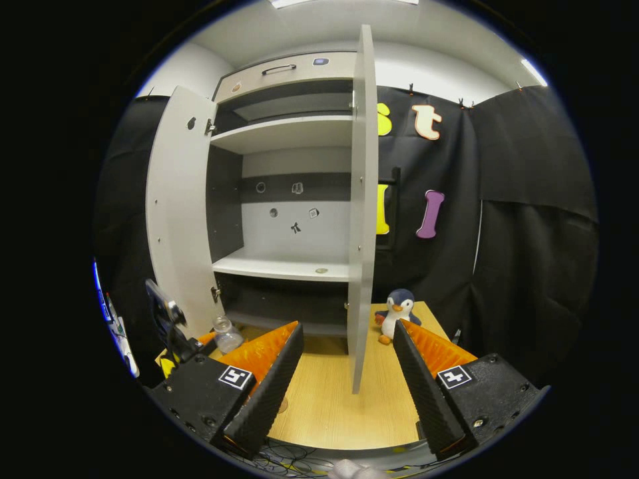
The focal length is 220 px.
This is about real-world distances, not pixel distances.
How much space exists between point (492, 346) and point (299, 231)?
1361 mm

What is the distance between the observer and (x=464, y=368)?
5.7 centimetres

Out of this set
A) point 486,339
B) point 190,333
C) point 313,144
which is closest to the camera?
point 190,333

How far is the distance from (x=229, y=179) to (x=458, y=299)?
1.471 metres

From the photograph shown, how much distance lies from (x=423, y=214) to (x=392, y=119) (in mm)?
605

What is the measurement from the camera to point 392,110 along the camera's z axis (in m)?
0.872

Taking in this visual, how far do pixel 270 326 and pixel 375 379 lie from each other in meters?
0.386

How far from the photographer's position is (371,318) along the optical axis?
33.98 inches

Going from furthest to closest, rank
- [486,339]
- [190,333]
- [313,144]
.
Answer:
[486,339]
[313,144]
[190,333]

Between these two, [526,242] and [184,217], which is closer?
[184,217]

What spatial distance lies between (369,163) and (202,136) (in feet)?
1.927

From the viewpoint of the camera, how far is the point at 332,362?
22.82 inches

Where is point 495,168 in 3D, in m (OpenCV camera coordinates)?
(0.992, -0.483, 0.824)

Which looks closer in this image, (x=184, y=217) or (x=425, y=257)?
(x=184, y=217)

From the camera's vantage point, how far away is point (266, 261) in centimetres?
68.9

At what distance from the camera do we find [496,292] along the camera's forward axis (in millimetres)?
861

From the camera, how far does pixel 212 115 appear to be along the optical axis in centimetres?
50.9

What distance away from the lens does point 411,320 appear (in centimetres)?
62.3

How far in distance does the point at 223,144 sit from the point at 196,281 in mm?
515

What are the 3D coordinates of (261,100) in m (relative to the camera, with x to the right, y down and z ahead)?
(-0.212, -0.519, 0.529)

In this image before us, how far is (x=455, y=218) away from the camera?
3.263 feet

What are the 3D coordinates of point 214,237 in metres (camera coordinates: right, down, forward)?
(-0.371, -0.008, 0.676)

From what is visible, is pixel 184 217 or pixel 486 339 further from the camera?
pixel 486 339
